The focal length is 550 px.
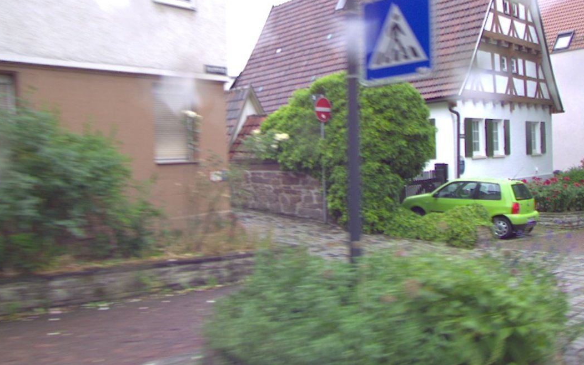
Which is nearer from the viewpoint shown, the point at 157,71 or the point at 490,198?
the point at 157,71

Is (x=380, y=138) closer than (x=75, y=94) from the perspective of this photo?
No

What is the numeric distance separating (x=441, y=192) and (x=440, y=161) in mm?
3643

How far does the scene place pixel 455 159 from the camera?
18566 millimetres

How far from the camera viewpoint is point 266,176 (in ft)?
51.8

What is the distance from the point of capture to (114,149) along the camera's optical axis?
7116 millimetres

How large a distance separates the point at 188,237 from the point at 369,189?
6.13 m

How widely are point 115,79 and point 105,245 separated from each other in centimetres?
251

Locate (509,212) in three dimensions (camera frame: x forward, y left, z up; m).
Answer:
(14.11, -5.37, -0.70)

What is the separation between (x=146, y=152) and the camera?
8939 millimetres

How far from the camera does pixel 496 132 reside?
20.8 meters

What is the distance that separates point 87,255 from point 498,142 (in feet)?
59.1

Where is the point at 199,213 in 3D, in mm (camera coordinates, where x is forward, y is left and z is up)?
(9669, 1656, -523)

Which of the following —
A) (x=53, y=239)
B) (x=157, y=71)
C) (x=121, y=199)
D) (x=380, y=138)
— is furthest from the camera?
(x=380, y=138)

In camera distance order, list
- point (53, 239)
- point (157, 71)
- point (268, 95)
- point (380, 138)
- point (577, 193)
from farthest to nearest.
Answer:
point (268, 95) > point (577, 193) > point (380, 138) > point (157, 71) > point (53, 239)

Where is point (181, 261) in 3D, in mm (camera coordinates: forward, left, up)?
(7011, 1433, -980)

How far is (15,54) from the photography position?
7327mm

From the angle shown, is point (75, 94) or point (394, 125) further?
point (394, 125)

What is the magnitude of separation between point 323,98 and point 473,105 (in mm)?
7706

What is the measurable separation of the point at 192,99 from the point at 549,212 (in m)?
12.0

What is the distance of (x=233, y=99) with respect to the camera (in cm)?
1791

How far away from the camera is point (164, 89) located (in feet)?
31.0

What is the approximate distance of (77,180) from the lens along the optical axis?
587 cm
